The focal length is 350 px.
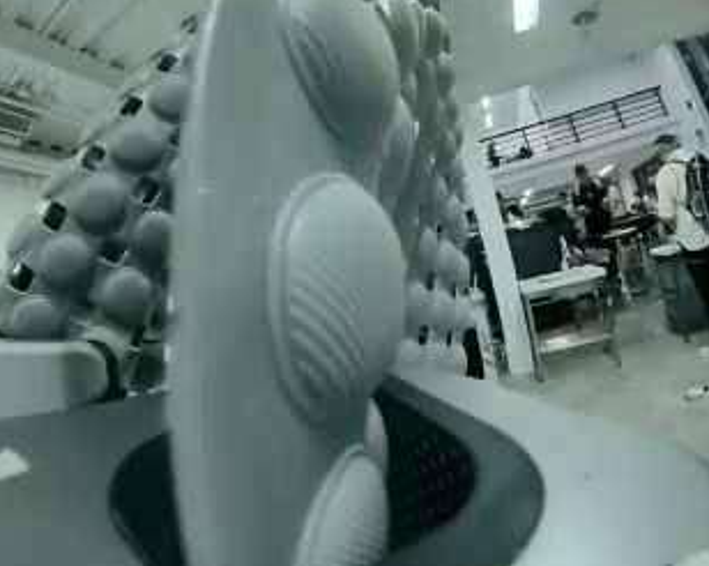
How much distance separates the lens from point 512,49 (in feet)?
8.401

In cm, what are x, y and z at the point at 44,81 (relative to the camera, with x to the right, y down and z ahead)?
(-232.3, -134.3, 174.6)

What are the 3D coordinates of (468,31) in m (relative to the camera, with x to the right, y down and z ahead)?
(0.952, -1.960, 2.237)

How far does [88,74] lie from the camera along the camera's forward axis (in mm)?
1688

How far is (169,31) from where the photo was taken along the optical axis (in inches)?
65.62

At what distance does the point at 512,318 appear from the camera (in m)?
2.971

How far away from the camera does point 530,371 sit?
2.979 metres

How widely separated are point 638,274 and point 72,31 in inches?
215.56

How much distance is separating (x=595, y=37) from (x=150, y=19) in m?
3.784

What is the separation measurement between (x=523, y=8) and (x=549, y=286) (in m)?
2.087

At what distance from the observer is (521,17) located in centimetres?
167.6

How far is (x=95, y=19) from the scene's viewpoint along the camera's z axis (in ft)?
4.516

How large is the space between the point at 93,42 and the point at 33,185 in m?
1.917

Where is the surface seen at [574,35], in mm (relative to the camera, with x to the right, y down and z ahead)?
(2126, -2179, 2413)

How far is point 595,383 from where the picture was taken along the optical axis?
2.389 m

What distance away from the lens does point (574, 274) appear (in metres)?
2.680
